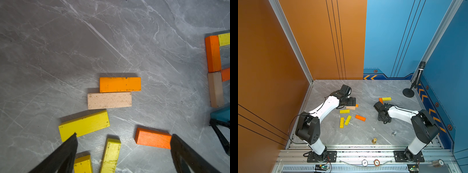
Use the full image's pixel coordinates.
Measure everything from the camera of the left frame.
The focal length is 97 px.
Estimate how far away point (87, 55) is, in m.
0.198
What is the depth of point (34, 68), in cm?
17.7
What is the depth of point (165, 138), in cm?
22.2
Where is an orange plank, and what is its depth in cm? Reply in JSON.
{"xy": [213, 54], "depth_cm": 25.6}
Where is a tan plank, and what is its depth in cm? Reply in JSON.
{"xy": [216, 89], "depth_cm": 25.8}
